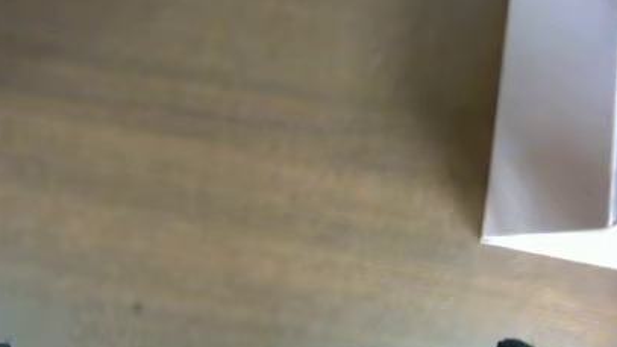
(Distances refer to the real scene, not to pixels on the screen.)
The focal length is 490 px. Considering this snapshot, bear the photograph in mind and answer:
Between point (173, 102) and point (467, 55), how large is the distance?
0.19 m

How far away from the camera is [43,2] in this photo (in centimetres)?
29.2

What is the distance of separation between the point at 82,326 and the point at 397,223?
0.633 feet

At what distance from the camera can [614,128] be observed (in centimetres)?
22.1

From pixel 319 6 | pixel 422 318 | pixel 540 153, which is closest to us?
pixel 540 153

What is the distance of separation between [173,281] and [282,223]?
7.2 centimetres

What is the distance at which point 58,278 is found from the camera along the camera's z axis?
26.4cm

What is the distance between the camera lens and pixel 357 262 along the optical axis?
29.4cm

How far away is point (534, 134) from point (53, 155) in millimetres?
272

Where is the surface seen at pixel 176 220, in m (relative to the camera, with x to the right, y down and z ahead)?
(-0.077, 0.027, 0.281)

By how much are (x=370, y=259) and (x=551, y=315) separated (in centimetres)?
11.5

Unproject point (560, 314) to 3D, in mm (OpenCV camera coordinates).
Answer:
(151, 85, 308)

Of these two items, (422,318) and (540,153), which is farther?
(422,318)

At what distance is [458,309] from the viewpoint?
11.74 inches

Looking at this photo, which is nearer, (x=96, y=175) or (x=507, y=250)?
(x=96, y=175)

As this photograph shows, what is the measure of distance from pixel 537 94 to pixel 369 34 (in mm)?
105

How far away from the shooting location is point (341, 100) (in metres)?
0.31

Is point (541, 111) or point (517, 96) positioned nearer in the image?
point (541, 111)

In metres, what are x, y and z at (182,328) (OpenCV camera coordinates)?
(-0.072, 0.088, 0.271)

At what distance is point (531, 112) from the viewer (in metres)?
0.29

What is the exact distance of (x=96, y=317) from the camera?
264 millimetres

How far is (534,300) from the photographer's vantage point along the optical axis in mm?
307

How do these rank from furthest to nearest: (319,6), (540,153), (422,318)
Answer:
1. (319,6)
2. (422,318)
3. (540,153)
